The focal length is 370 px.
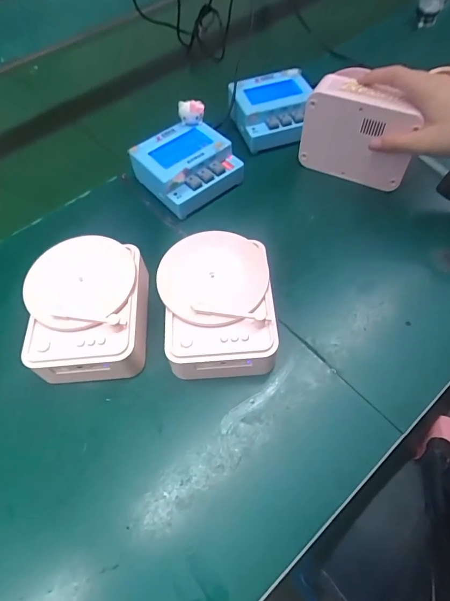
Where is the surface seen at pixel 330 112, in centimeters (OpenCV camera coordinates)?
(11.6, -20.6, 40.8)

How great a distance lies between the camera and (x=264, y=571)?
27.1cm

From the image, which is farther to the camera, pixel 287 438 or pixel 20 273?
pixel 20 273

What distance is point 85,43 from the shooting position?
710 millimetres

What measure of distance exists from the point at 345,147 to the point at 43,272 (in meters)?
0.356

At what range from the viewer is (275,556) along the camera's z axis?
279 millimetres

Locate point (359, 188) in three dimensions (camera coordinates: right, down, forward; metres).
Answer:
(0.167, -0.139, 0.462)

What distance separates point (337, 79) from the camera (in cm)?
39.9

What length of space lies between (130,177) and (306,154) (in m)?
0.225

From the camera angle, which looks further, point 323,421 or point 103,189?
point 103,189

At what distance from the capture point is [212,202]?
17.91 inches

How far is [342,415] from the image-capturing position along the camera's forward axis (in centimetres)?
33.5

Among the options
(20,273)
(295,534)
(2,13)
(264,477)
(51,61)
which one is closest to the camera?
(295,534)

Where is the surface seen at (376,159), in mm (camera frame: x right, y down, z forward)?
(171, -160, 420)

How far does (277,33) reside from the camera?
72.8 cm

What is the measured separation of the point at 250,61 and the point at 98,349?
0.673 m

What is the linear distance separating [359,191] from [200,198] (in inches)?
7.86

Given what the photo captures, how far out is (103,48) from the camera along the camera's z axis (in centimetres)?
73.4

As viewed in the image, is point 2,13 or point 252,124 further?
point 2,13

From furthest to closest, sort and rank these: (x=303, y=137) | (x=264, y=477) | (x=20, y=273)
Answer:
(x=303, y=137)
(x=20, y=273)
(x=264, y=477)

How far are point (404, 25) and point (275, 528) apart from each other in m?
0.809

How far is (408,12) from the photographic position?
0.655m
